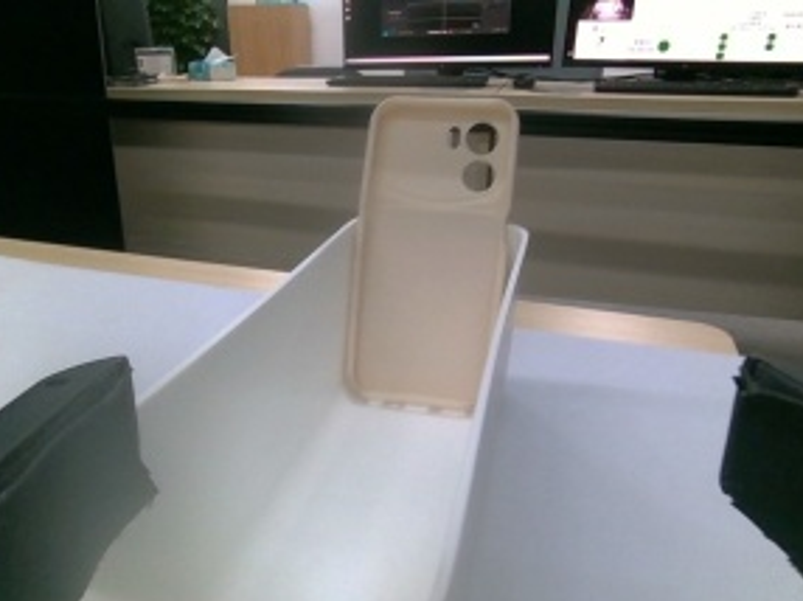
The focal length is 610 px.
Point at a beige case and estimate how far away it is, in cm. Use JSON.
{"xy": [439, 161], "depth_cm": 33.9}
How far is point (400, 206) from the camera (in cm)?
34.4
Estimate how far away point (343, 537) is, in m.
0.253
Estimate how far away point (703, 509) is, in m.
0.265
